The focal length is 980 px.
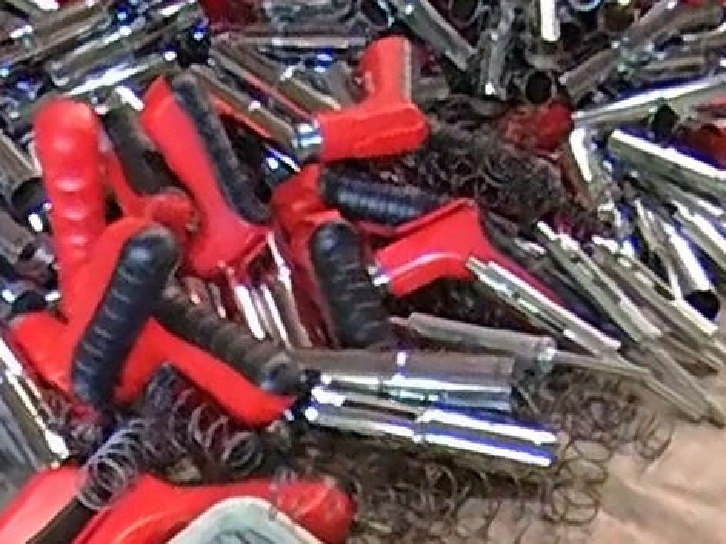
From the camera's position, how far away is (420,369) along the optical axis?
0.52 metres

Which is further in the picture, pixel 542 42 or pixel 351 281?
pixel 542 42

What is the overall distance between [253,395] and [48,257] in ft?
0.61

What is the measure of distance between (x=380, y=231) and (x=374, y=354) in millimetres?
134

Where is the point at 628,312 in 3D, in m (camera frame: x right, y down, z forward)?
(0.157, 0.024, 0.575)

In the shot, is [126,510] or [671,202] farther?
[671,202]

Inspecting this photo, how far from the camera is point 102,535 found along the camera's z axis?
1.487 ft

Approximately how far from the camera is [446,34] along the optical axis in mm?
748

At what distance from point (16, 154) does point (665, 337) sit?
1.389 feet

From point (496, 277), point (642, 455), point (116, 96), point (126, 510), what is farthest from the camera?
point (116, 96)

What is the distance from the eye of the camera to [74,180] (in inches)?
23.11

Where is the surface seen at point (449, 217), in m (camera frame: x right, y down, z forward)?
(0.054, -0.034, 0.604)

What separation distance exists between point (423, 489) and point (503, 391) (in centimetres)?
6.6

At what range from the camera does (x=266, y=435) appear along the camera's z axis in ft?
1.79

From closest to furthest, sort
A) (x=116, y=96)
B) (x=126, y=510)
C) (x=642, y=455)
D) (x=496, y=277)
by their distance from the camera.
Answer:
(x=126, y=510) → (x=642, y=455) → (x=496, y=277) → (x=116, y=96)

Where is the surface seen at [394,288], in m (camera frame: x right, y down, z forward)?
(0.019, 0.010, 0.592)

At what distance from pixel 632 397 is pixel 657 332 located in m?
0.05

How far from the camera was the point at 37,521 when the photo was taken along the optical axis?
462 mm

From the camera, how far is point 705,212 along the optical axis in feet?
2.21

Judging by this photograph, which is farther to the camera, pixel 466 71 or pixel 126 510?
pixel 466 71

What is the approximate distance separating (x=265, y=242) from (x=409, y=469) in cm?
20.0

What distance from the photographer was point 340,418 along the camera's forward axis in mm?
499

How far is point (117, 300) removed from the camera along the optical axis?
50.6 cm
